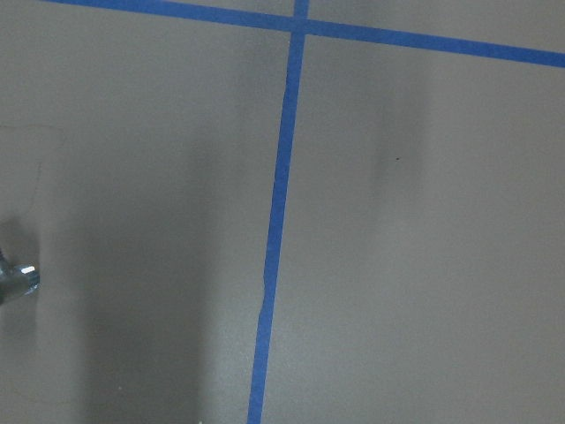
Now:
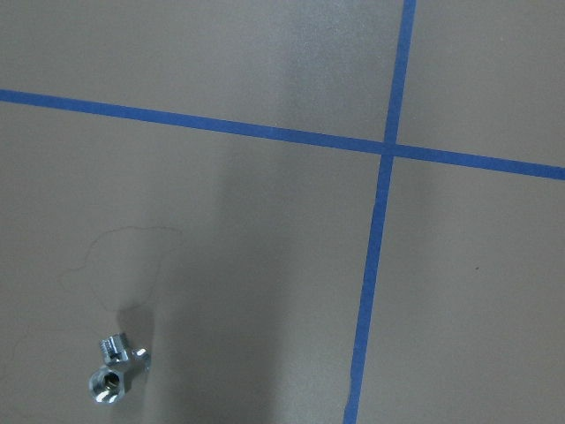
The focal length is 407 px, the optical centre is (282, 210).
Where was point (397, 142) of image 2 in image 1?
[309, 17]
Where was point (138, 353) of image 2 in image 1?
[22, 271]
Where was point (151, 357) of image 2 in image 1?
[39, 273]
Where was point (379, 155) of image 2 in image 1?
[288, 33]
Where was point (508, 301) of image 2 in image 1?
[430, 192]
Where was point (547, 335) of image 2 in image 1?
[470, 226]
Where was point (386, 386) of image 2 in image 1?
[302, 288]
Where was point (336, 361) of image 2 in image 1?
[249, 266]
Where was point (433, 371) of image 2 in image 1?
[351, 270]
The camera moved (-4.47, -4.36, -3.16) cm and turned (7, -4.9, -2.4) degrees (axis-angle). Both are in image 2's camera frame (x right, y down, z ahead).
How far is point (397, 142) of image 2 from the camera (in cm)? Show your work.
Same point in image 1: (309, 17)
Lens distortion: small
Corrected for the turn = (309, 17) rotated by (-7, 4.9, 2.4) degrees = (349, 75)
Disparity in y = 75 - 142 = -67 px
Pixels from centre = 75 - 210 = -135 px
Depth = (focal length * move down - pixels from centre * move ahead) / disparity = (407 * (-4.36) - (-135) * (-3.16)) / (-67) = (-1774.52 - 426.6) / (-67) = -2201.12 / (-67) = 32.9 cm
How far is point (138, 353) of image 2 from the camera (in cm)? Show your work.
Same point in image 1: (22, 271)
Lens distortion: small
Corrected for the turn = (22, 271) rotated by (-7, 4.9, 2.4) degrees = (60, 309)
Disparity in x = 60 - 138 = -78 px
Pixels from centre = 60 - 282 = -222 px
Depth = (focal length * move right - pixels from centre * move ahead) / disparity = (407 * (-4.47) - (-222) * (-3.16)) / (-78) = (-1819.29 - 701.52) / (-78) = -2520.81 / (-78) = 32.3 cm
